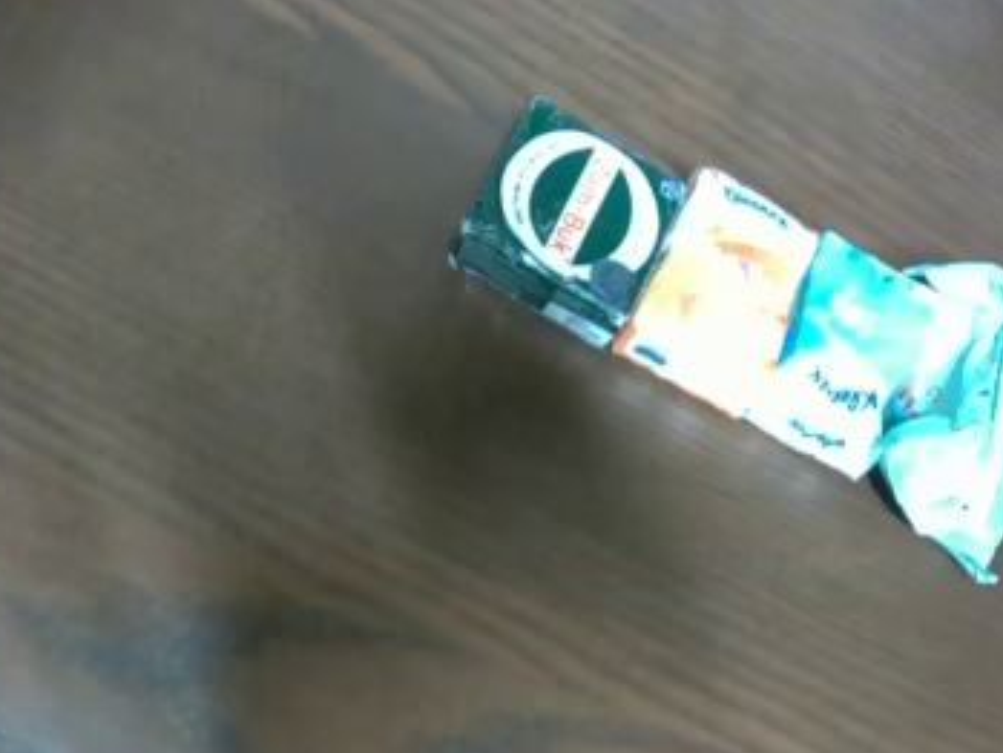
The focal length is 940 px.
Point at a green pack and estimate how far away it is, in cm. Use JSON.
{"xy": [564, 225], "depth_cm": 30.5}
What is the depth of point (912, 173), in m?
0.388
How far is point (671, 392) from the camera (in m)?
0.328
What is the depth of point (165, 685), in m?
0.259
